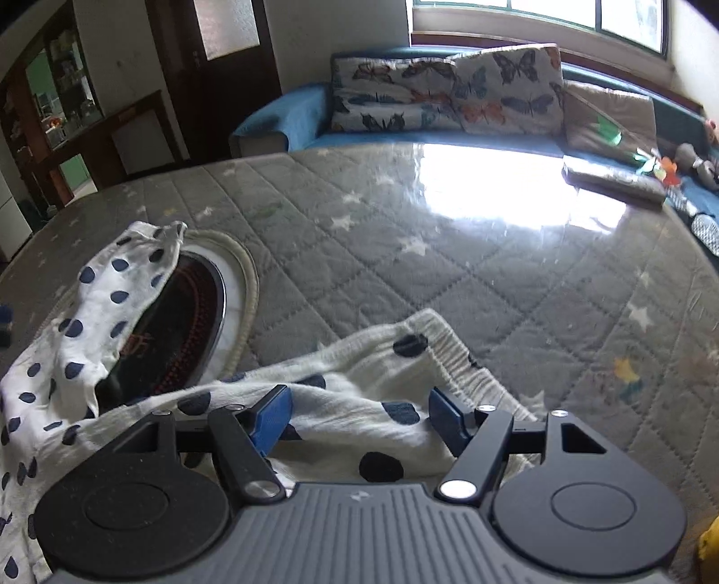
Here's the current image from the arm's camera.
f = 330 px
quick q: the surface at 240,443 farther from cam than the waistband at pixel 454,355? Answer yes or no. no
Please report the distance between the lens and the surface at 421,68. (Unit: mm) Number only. 1268
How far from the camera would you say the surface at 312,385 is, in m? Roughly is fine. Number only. 0.16
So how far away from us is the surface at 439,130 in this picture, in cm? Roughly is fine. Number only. 131
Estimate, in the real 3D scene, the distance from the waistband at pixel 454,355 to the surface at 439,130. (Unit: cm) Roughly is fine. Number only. 144
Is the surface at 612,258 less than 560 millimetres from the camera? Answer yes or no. yes
